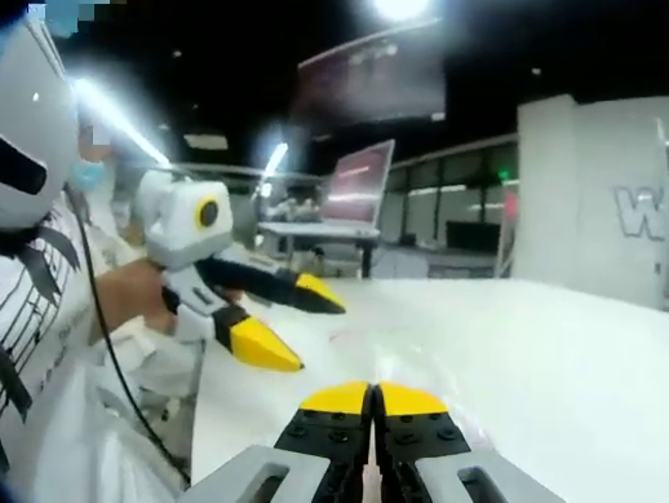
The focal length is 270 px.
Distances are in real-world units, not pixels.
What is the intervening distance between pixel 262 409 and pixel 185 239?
0.455ft

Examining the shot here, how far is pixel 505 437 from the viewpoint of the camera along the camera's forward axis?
0.132 meters

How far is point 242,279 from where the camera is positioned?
226mm

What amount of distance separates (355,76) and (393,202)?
4.263 meters

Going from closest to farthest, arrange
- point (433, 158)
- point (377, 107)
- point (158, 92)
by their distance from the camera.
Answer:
1. point (377, 107)
2. point (158, 92)
3. point (433, 158)

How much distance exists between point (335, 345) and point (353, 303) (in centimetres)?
19.5

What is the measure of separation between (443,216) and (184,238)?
4230mm

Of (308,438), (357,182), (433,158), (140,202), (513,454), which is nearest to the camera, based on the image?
(308,438)

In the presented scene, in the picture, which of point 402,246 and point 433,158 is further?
point 433,158

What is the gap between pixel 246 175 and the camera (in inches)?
187.14

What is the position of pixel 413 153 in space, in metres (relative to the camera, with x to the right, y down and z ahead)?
(1.357, -1.730, 4.427)

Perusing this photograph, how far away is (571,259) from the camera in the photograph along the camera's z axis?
80.14 inches

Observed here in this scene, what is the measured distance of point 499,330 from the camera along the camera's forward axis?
367 mm

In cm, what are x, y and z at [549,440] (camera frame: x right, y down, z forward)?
(15.0, 13.9, 11.5)

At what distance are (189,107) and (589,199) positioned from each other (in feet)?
17.919

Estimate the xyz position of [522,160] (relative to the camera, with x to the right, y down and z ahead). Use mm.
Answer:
(2163, -1084, 2521)

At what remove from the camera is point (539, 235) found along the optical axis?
2355mm

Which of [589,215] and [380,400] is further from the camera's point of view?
[589,215]

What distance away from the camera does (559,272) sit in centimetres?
213.9

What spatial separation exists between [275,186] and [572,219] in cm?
451.9

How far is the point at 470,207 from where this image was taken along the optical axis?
11.829ft

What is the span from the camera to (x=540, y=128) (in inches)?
89.16

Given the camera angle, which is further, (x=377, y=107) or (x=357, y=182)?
(x=357, y=182)
